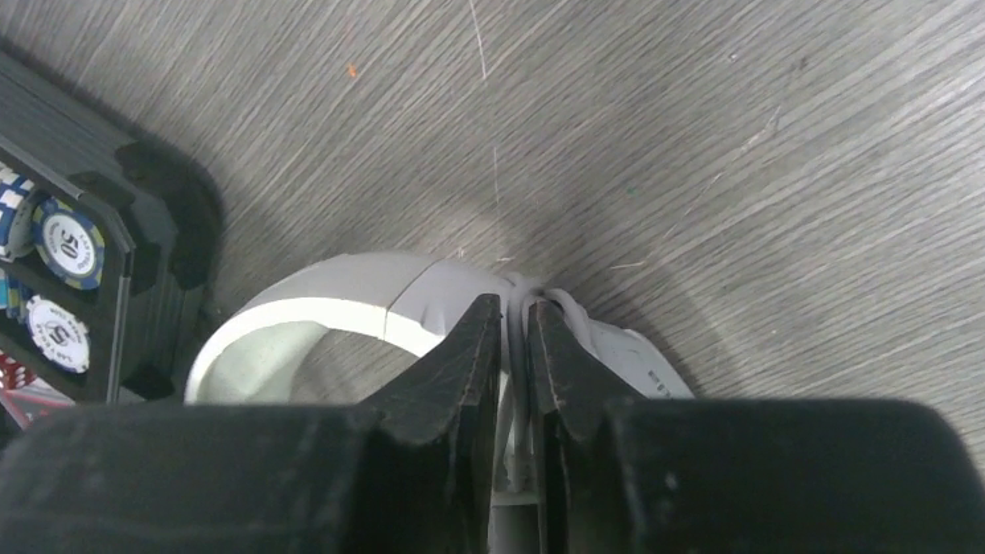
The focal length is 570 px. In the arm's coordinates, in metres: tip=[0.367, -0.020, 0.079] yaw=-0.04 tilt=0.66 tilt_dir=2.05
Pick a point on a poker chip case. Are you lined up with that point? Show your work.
Poker chip case: pixel (115, 180)
Spot straight below the gripper: (579, 240)
Gap right in the image ≈ -0.180 m
Gap up in the image ≈ 0.018 m
Image right, in the arm's axes = (cos(yaw), sin(yaw)) = (cos(-0.04), sin(-0.04)) = (0.999, -0.040)
Image up, in the arm's axes = (-sin(yaw), cos(yaw)) = (0.040, 0.999)
Move = gap right * image right + gap up * image up = -0.180 * (0.999, -0.040) + 0.018 * (0.040, 0.999) = (-0.179, 0.025) m
New position = tip + move = (0.367, -0.020) + (-0.179, 0.025) = (0.188, 0.005) m
Distance to move = sqrt((-0.179)^2 + 0.025^2) = 0.181 m
Lined up (within 0.02 m)? 0.181 >= 0.02, so no
